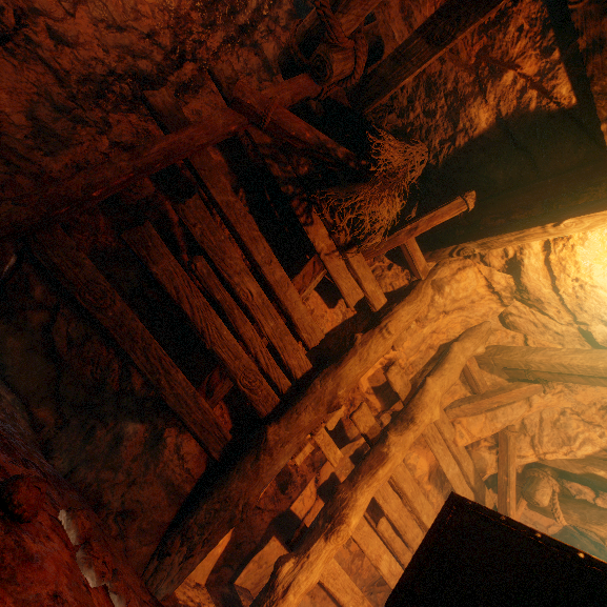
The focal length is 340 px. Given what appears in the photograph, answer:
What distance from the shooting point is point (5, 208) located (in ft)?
7.06

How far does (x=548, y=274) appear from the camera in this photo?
3.63 metres

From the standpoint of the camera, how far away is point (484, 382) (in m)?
4.66

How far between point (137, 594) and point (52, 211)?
255cm

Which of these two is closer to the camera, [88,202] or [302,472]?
[88,202]

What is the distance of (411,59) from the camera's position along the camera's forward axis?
3.14 metres

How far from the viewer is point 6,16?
2.67 m

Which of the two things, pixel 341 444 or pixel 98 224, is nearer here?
pixel 98 224

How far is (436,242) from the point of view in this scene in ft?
14.0

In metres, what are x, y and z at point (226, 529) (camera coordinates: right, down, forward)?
(-0.61, 1.82, 2.64)

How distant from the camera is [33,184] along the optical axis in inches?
109

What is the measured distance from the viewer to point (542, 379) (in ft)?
14.0

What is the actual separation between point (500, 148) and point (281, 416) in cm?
337

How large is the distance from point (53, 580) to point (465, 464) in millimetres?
5004

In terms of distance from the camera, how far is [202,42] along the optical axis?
3540 mm

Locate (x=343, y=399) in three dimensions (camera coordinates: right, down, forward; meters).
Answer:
(0.40, 0.95, 3.29)

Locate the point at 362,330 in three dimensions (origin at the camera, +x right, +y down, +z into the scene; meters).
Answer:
(0.66, 0.31, 3.71)

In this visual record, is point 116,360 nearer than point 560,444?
Yes

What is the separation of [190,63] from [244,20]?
930 millimetres

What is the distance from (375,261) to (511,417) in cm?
290

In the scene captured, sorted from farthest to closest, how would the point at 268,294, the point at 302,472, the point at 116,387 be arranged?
the point at 302,472 > the point at 268,294 > the point at 116,387

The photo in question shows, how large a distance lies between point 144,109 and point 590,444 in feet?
21.6

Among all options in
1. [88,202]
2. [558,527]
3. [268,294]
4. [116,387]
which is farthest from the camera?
[558,527]
